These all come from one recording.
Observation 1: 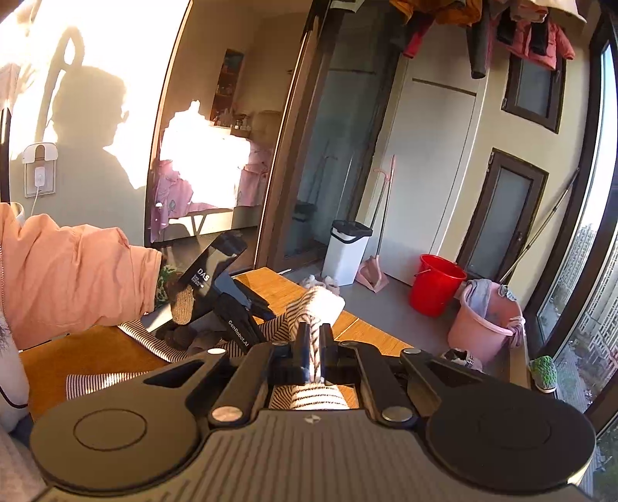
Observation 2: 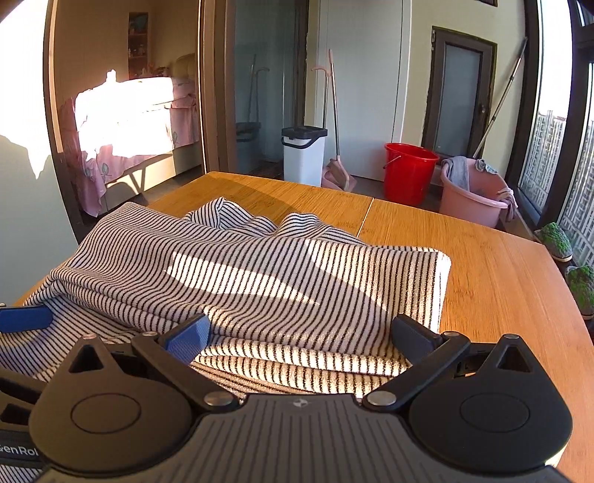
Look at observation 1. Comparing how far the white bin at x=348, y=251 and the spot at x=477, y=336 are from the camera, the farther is the white bin at x=348, y=251.
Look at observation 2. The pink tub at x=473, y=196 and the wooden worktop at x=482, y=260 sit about 1.05 m from each other.
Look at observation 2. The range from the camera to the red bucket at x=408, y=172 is 1.44 m.
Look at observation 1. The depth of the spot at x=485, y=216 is 1.72 m.
